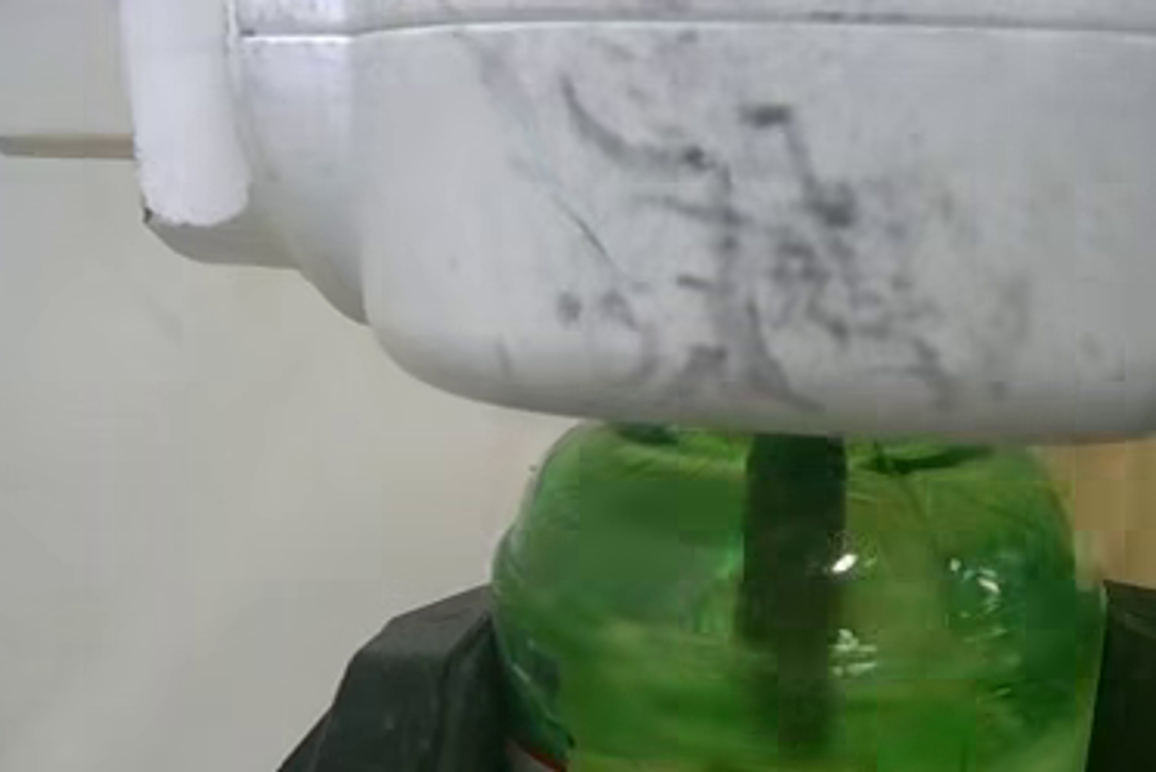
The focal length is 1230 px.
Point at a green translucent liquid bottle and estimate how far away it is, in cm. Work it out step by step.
Position in the image: (807, 661)
Opposite edges: (513, 710), (1085, 745)
Size in the image = sqrt((1085 - 513)^2 + (745 - 710)^2) = 573 px
Physical size ≈ 3.6 cm
Distance from the camera = focal length * physical size / size in the image = 1230 * 3.6 / 573 = 7.7 cm
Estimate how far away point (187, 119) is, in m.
0.065
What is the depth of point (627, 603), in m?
0.073
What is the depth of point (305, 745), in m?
0.073
